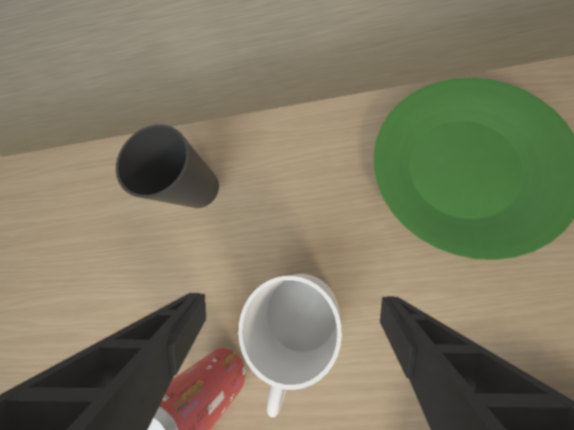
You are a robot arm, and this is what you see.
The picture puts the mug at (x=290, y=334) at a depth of 29.3cm.
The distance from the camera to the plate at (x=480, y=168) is 29.0cm.
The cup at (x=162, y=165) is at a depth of 31.9cm.
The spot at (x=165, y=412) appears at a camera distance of 17.9cm.
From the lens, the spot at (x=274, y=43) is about 50.4cm away.
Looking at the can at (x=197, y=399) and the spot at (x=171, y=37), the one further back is the spot at (x=171, y=37).
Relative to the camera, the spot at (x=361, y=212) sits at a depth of 30.9cm.
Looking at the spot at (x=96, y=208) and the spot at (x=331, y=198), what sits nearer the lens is the spot at (x=331, y=198).
